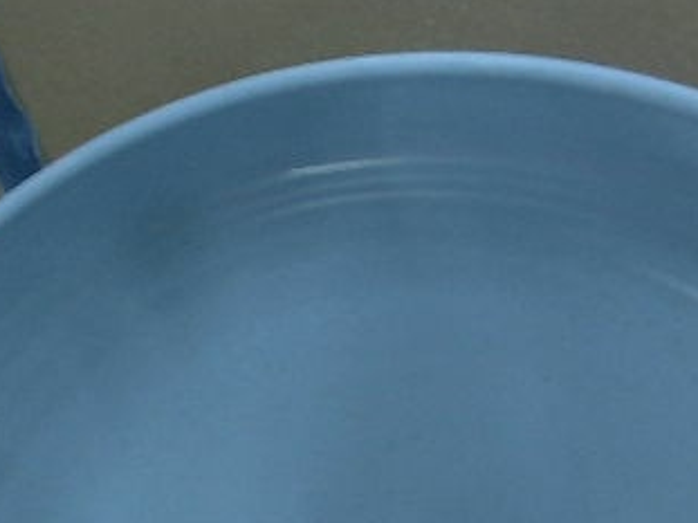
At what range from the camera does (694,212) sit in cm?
14.8

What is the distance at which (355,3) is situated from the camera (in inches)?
6.57

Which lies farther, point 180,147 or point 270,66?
point 270,66

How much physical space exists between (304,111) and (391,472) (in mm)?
55

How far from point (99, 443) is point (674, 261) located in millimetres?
90

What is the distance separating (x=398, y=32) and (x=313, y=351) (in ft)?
0.172

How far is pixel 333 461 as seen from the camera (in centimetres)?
15.8

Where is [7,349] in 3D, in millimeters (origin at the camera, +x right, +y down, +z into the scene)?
(-52, 13, 156)

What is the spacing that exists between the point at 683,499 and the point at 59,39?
0.400 ft

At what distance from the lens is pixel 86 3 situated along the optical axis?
6.82 inches

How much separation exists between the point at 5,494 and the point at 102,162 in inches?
2.18

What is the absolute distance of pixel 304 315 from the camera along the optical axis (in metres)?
0.159

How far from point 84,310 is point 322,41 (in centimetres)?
5.7

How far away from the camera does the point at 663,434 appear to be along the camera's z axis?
0.152 m

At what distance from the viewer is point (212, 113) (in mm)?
145

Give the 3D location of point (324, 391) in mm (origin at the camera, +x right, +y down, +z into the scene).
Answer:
(-4, 20, 158)

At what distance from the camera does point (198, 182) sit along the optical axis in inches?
5.98

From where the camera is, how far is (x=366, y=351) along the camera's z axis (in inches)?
6.21

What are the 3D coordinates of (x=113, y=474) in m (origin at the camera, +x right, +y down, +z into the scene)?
(-0.037, 0.033, 0.161)
